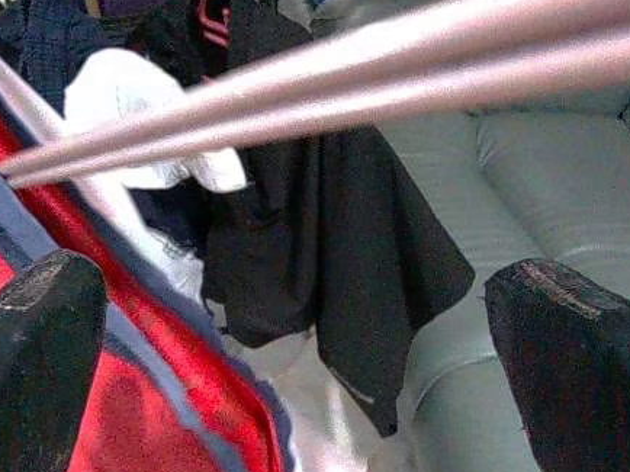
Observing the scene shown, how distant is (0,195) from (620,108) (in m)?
1.051

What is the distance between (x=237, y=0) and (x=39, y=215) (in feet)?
1.126

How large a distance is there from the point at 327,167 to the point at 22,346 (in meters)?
0.409

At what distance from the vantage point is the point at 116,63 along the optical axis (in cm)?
45.3

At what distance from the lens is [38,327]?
0.070 meters

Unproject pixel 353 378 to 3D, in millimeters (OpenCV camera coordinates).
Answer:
(35, 133, 547)

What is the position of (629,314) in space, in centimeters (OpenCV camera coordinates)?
(4.0, 1.0, 7.8)

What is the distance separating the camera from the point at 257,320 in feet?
1.840

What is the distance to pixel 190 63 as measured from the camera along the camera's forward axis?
0.528 meters

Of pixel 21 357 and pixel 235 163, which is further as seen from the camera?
pixel 235 163

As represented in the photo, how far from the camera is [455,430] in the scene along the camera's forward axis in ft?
1.792

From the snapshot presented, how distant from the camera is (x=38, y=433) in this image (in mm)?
70

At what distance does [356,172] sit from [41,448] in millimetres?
399

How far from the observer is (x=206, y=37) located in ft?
1.696

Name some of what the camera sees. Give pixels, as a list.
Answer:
- hanger bars [372,68]

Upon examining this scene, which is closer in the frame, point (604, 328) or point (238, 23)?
point (604, 328)

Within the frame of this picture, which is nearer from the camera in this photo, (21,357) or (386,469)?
(21,357)

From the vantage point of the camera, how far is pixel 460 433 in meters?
0.540
